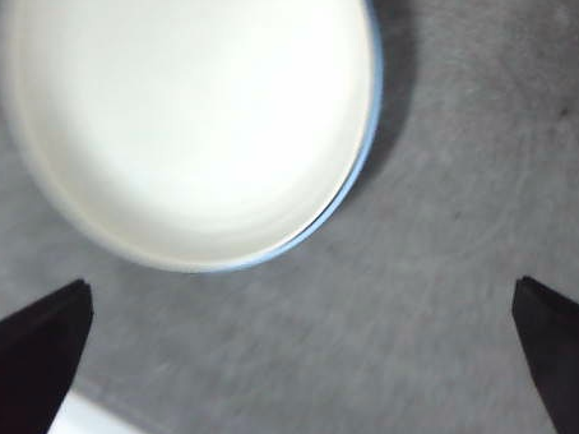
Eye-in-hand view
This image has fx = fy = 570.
| TCP move to the round cream matte plate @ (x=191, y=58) (L/R, U/D, F/B) | 6 centimeters to the left; 1 centimeter up; 20 centimeters forward |
